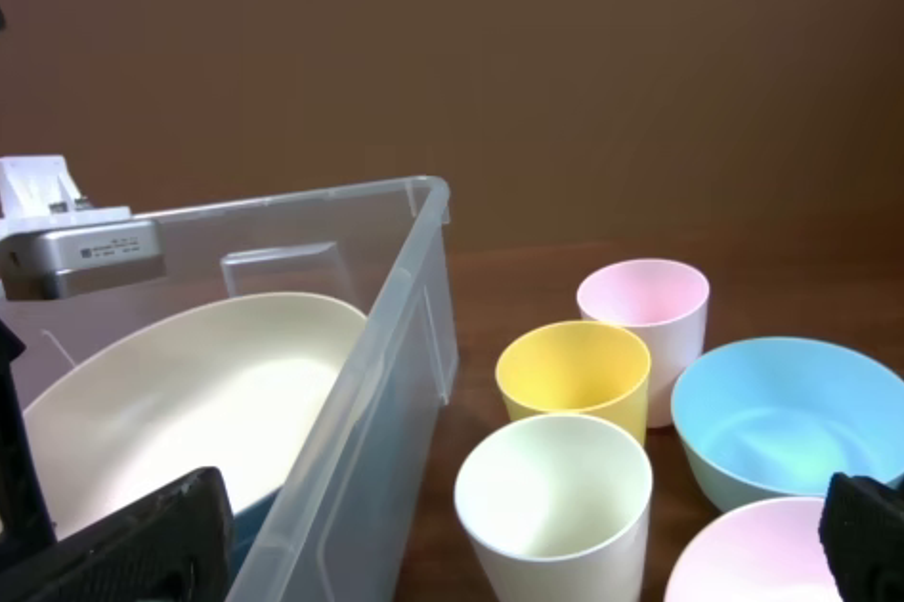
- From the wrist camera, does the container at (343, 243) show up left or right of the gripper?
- left
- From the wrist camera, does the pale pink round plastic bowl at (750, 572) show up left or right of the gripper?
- right
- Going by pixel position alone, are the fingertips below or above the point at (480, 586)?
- above
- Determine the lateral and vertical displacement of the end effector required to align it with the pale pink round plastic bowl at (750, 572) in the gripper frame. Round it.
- 0.09 meters right, 0.15 meters down
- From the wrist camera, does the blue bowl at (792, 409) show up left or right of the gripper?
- right
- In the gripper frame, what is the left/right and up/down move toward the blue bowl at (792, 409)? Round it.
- 0.14 meters right, 0.15 meters down
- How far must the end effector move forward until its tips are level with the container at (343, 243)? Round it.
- 0.36 meters
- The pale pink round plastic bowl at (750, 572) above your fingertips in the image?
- no
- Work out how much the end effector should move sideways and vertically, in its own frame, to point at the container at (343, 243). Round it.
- 0.15 meters left, 0.10 meters down
